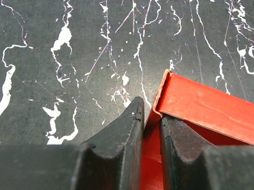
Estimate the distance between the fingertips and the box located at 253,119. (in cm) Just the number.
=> 6
